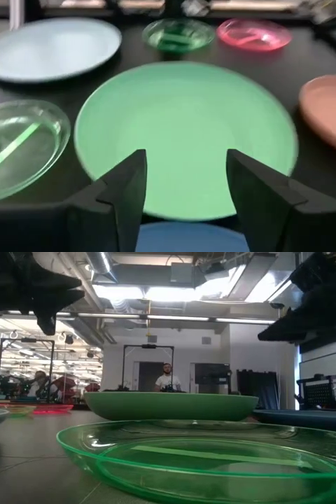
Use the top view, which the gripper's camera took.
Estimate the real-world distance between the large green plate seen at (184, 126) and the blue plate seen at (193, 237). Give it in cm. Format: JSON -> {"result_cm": 14.3}
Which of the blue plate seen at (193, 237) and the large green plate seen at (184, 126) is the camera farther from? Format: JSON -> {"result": "large green plate"}
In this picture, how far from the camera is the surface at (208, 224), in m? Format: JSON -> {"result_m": 0.207}
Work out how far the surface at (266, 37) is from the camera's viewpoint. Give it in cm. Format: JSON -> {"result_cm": 52.0}
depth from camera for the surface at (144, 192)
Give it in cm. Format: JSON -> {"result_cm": 9.6}
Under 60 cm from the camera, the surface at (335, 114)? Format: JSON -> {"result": true}
